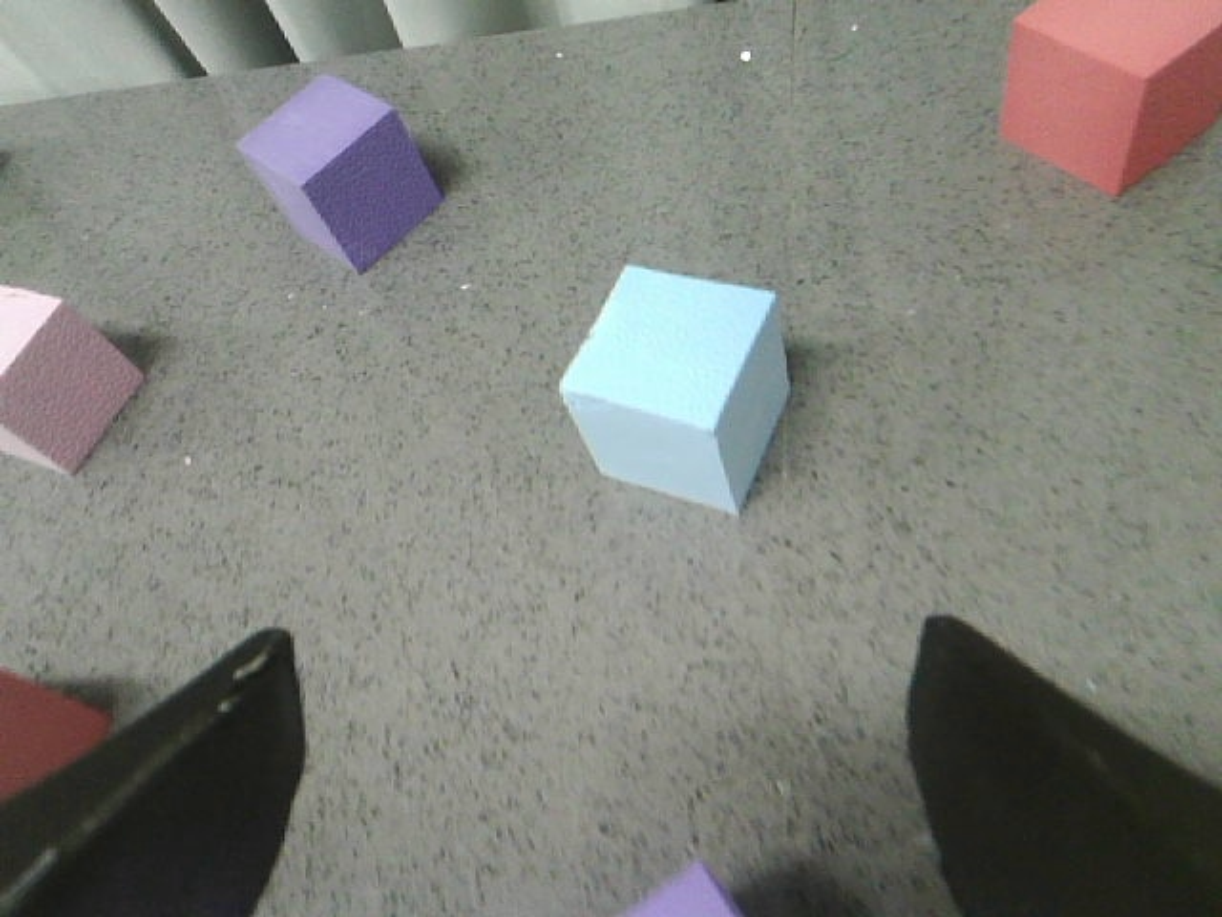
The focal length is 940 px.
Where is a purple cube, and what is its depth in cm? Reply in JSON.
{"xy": [333, 153], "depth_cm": 43.4}
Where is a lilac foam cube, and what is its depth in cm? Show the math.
Location: (65, 381)
Endpoints: (71, 308), (71, 470)
Apparent span = 470 - 308 = 162 px
Physical span: about 7.6 cm
Depth = focal length * physical span / apparent span = 940 * 7.6 / 162 = 44.1 cm
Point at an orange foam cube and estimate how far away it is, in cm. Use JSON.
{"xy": [1114, 81], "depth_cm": 35.6}
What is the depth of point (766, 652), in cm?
32.4
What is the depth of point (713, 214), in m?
0.44
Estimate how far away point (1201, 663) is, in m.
0.29
